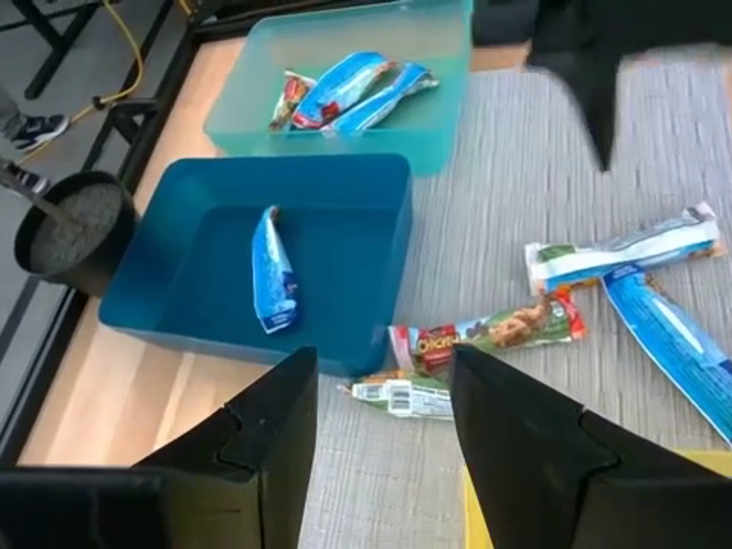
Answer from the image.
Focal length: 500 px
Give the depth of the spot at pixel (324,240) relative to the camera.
About 19.0 in from the camera.
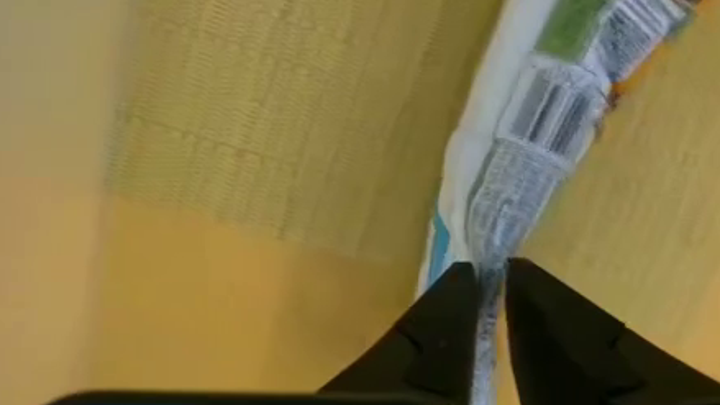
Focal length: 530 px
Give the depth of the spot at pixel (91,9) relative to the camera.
About 5.1 in from the camera.
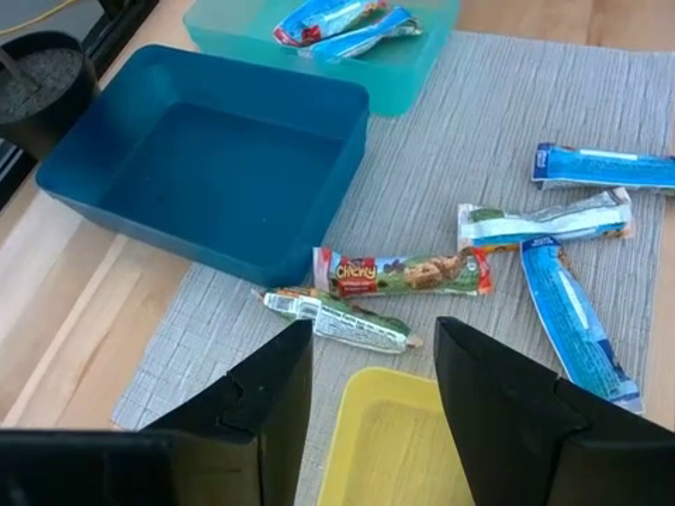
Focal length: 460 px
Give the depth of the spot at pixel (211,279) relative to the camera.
About 15.7 in from the camera.
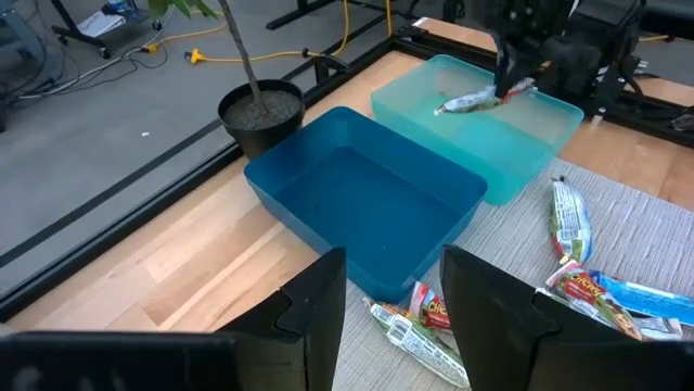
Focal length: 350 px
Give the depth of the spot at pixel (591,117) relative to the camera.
About 22.7 in from the camera.
